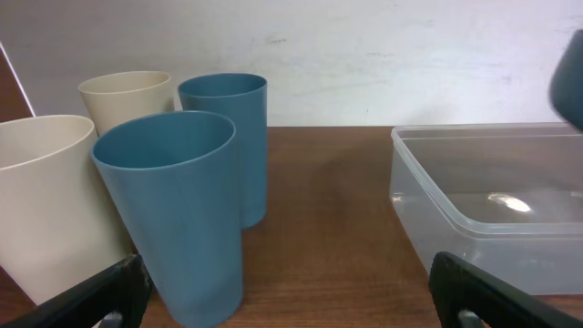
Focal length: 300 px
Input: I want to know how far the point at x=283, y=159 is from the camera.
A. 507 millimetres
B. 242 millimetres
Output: A.
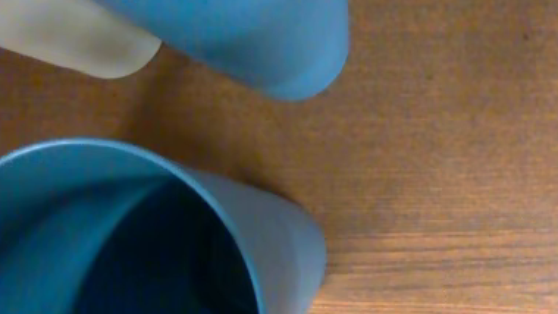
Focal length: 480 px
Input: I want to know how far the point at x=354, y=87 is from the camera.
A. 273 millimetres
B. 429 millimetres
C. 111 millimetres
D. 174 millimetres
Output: A.
